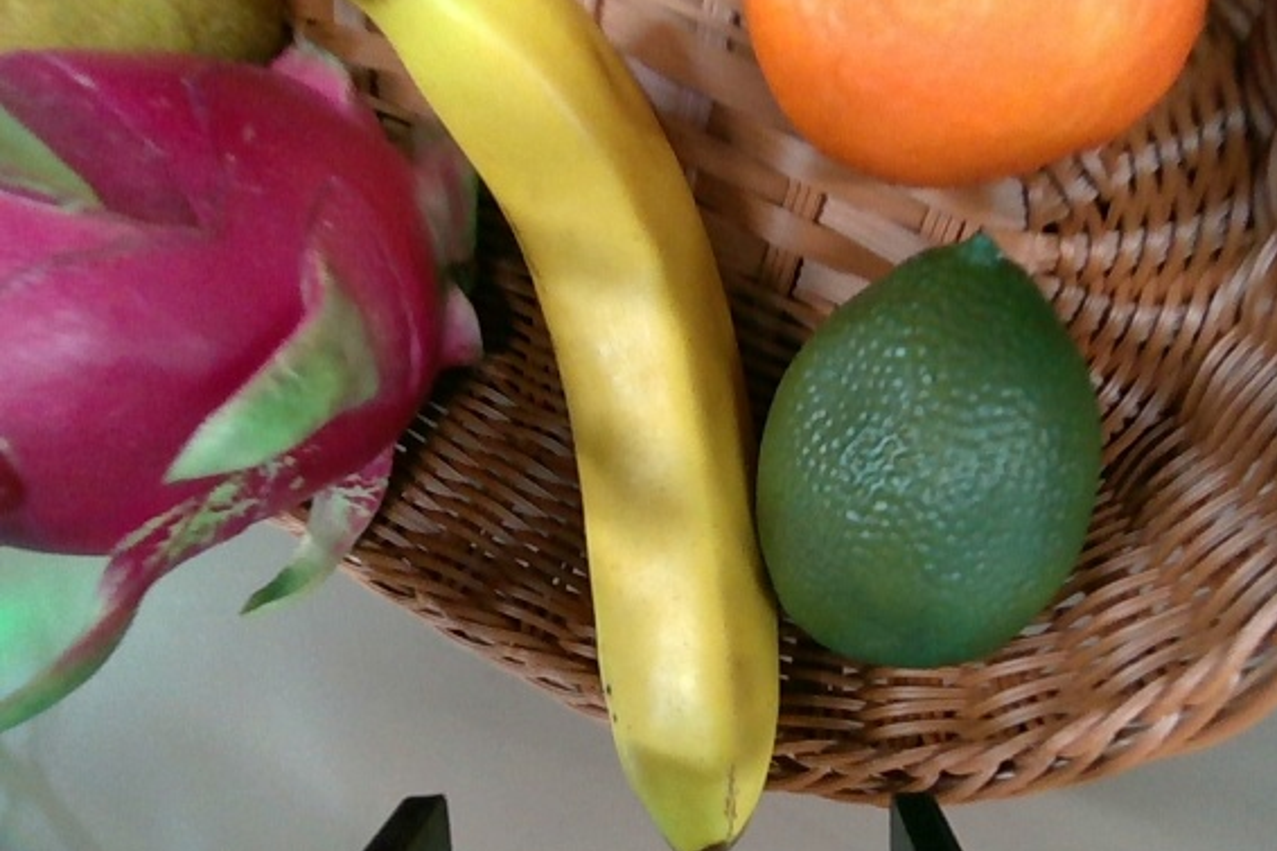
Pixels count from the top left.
### Turn this photo 90° to the right: does the lime end up below or above the dragon fruit @ (x=181, y=299)?
below

### In image pixel coordinates, with x growing rightward, does the lime have a larger x value than the banana?
yes

### If the picture were rotated 90 degrees to the right, would the dragon fruit @ (x=181, y=299) sit below or above the banana?
above

